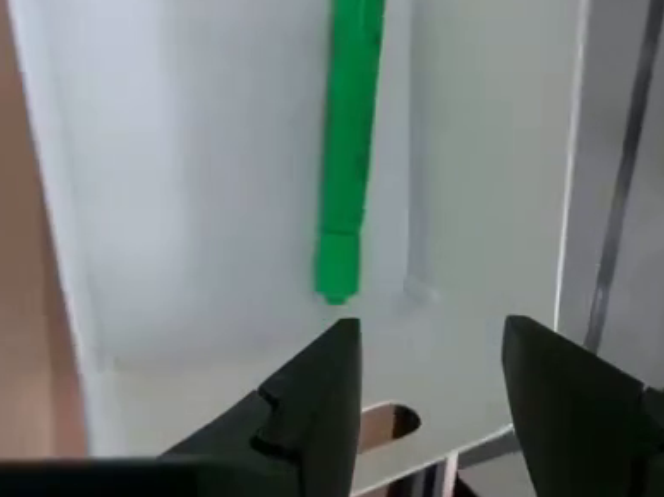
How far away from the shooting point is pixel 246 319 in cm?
21.7

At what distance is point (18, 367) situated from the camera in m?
0.19

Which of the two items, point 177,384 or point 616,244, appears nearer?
point 177,384

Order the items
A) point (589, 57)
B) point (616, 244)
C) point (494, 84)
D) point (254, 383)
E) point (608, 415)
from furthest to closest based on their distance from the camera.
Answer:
point (616, 244) > point (589, 57) > point (254, 383) > point (494, 84) > point (608, 415)

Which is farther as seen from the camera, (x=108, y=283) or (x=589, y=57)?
(x=589, y=57)

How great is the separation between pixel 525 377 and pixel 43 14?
16.1 centimetres

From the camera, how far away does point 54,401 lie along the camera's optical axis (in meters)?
0.20

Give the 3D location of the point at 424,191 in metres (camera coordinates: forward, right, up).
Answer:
(0.224, 0.038, 0.023)

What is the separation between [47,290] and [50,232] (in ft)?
0.06

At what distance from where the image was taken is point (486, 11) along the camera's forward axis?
181 millimetres

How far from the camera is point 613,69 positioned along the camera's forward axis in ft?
4.46

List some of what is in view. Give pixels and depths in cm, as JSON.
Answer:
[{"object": "white tray", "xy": [155, 177], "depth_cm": 18.9}]

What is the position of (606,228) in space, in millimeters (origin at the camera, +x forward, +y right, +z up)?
(1503, 776, 56)

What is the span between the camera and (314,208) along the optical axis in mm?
216

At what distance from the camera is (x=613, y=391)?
70 mm

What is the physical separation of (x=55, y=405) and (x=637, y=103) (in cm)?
159.7

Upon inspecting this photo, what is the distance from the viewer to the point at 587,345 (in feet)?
5.28

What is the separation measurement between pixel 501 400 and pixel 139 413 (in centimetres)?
13.1
